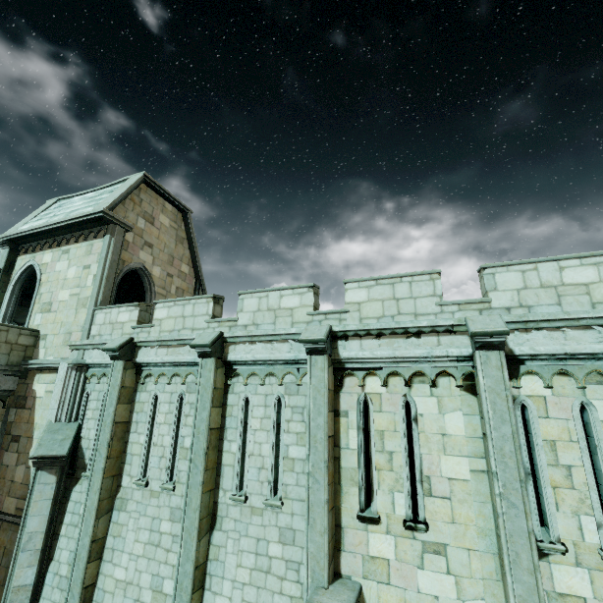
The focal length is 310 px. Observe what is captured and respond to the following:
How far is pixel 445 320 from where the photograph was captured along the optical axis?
7.00 m

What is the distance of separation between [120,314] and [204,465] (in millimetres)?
6205

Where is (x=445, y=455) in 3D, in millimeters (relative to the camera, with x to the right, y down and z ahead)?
(3018, 3240, 6612)

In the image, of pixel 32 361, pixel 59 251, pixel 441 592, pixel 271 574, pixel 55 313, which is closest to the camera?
pixel 441 592

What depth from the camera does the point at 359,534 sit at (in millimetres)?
6740

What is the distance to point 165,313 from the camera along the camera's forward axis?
10201 mm

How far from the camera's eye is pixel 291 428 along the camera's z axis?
7.89 metres

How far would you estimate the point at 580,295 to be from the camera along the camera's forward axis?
6.40 meters

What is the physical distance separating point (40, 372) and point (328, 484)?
37.4 ft

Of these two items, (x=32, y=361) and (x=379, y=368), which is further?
(x=32, y=361)

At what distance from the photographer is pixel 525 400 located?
637cm

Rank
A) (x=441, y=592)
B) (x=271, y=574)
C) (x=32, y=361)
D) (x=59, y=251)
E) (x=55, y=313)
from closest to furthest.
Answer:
(x=441, y=592), (x=271, y=574), (x=32, y=361), (x=55, y=313), (x=59, y=251)

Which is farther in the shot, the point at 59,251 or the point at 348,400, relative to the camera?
the point at 59,251

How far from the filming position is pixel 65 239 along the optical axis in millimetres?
13495

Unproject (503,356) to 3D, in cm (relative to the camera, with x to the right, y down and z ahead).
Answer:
(399, 109, 624)

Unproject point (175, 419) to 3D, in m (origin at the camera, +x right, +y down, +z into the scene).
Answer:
(-3.71, 3.49, 9.18)

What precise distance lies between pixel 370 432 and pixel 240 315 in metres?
4.68

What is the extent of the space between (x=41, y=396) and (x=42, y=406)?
1.25ft

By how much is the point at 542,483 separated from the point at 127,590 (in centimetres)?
1009

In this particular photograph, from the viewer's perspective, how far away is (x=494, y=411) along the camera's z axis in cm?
605

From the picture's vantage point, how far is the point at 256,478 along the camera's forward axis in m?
7.84

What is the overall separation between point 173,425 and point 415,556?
6825 millimetres

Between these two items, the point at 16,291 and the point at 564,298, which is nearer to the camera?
the point at 564,298
